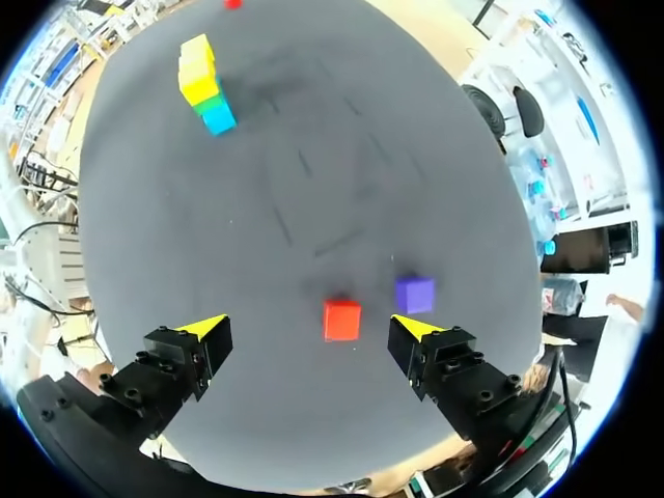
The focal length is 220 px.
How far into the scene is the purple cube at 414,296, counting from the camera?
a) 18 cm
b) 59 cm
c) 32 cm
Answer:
a
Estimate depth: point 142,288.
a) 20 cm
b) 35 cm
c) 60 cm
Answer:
a
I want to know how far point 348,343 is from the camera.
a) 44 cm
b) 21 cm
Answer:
b
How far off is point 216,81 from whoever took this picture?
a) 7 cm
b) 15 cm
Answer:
b
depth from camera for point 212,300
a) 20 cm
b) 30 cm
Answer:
a
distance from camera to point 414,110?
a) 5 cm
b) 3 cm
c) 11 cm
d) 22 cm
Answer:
d
